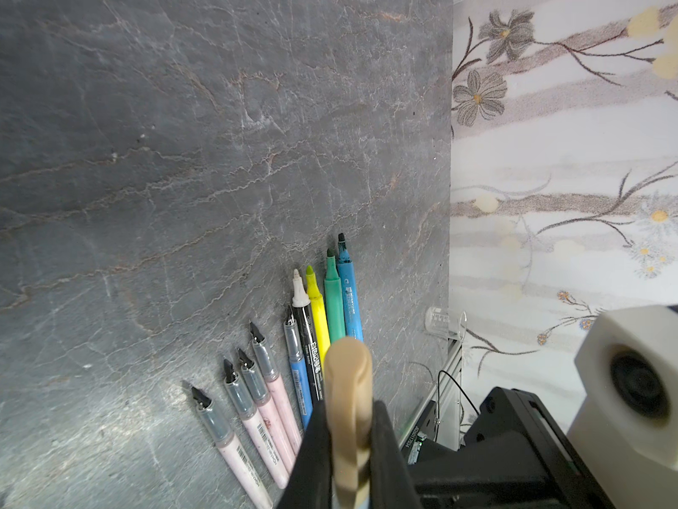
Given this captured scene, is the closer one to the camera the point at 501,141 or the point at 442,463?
the point at 442,463

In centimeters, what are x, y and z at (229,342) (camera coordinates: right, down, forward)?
(-7.1, 5.4, 18.9)

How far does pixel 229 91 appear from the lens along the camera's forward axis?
174 millimetres

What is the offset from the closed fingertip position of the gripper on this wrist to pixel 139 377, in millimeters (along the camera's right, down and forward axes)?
(-104, 8, 54)

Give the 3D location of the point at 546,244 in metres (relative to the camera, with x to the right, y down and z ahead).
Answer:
(0.417, -0.020, 0.552)

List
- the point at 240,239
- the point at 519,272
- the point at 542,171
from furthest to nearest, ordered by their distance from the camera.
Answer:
the point at 519,272 → the point at 542,171 → the point at 240,239

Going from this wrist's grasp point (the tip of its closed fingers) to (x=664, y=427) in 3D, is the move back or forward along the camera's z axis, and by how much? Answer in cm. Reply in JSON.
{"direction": "back", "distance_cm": 2.2}

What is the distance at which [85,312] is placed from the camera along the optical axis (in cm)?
13.0

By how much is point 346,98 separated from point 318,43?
0.05 meters

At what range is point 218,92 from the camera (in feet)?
0.56

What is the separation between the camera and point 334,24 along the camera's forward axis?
246 millimetres

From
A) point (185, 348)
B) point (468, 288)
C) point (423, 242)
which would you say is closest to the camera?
point (185, 348)

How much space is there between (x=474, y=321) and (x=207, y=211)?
0.66 meters

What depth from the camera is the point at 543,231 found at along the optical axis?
0.55 m

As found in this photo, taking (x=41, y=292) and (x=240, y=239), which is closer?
(x=41, y=292)

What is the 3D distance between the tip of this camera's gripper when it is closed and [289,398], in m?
0.16

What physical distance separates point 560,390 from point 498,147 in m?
0.50

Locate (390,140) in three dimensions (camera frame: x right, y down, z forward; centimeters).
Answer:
(6.4, -13.0, 34.2)

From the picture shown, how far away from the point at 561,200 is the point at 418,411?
453 millimetres

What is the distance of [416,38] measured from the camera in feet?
1.25

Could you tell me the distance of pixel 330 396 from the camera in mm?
73

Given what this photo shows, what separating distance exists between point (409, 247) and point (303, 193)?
227mm

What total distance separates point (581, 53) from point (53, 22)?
68.1cm

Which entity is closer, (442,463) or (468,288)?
(442,463)

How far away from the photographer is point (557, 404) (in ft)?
1.96

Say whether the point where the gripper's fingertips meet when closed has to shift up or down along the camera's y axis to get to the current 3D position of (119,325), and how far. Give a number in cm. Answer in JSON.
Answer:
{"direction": "up", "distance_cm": 1.8}

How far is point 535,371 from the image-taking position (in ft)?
2.00
